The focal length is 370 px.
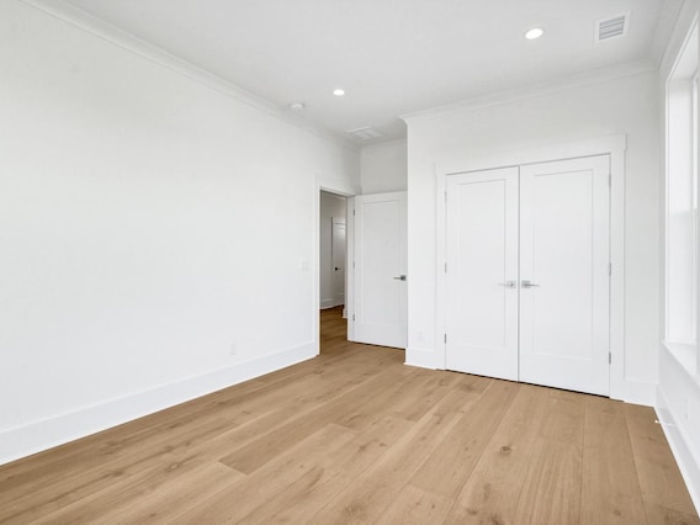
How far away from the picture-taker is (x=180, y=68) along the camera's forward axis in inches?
123

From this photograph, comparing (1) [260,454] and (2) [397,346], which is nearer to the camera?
(1) [260,454]

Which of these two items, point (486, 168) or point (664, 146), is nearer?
point (664, 146)

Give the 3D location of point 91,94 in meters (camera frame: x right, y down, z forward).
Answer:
(-1.78, -1.16, 2.59)

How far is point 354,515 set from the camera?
1748 millimetres

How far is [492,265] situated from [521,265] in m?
0.28

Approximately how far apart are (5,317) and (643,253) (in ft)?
14.9

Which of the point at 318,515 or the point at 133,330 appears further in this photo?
the point at 133,330

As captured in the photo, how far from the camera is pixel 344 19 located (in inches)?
99.7

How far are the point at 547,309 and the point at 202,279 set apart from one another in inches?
125

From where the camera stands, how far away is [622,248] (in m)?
3.15

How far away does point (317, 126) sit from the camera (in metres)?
4.60

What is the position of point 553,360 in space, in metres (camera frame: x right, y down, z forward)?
(1.90, 0.91, 3.46)

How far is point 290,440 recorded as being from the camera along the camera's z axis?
2486 mm

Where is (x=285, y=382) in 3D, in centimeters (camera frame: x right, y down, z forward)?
(-63, 118, 366)

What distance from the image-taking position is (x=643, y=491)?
1.93m

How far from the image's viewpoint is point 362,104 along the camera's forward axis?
3.95m

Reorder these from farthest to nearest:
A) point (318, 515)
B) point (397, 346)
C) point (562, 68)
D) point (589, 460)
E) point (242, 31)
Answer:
1. point (397, 346)
2. point (562, 68)
3. point (242, 31)
4. point (589, 460)
5. point (318, 515)

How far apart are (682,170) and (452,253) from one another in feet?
6.34

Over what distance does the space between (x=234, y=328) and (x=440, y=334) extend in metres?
2.16

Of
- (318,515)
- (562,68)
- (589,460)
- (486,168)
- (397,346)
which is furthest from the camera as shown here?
(397,346)

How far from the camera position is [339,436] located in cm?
253

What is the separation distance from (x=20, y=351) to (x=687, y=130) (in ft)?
15.3
